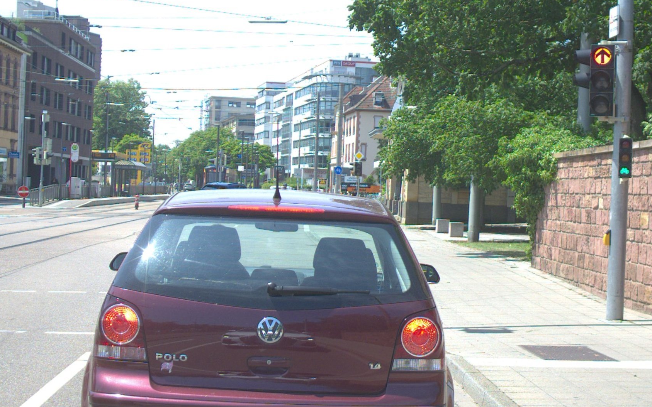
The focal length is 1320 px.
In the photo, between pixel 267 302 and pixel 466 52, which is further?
pixel 466 52

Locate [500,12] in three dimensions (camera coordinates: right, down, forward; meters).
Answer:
(3.57, -3.88, 27.07)

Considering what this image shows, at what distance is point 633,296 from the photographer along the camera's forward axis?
15.1 metres

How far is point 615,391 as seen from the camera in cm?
964

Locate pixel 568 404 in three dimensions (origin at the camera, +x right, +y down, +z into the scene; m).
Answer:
(1.63, 1.34, 8.93)

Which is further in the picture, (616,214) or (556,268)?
(556,268)

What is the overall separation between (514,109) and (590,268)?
18931mm

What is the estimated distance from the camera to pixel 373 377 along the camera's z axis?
5.40m

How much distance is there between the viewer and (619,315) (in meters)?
15.2

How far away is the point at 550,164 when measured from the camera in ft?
73.6

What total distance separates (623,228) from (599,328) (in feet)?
12.3

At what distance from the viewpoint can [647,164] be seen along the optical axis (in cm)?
1693

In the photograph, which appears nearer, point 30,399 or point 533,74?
point 30,399

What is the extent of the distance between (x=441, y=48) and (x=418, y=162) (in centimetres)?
2275

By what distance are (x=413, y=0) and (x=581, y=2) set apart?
340cm

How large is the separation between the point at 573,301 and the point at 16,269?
9.32m

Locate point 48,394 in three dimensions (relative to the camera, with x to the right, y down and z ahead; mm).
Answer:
(-1880, 1289, 8947)

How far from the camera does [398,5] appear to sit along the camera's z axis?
93.1 ft

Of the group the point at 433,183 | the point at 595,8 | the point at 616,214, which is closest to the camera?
the point at 616,214

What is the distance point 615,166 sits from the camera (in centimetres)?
1861

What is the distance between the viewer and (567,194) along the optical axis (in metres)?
21.9

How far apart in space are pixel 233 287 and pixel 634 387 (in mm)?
4989

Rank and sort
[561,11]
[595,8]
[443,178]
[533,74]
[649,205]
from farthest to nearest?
[443,178]
[533,74]
[561,11]
[595,8]
[649,205]
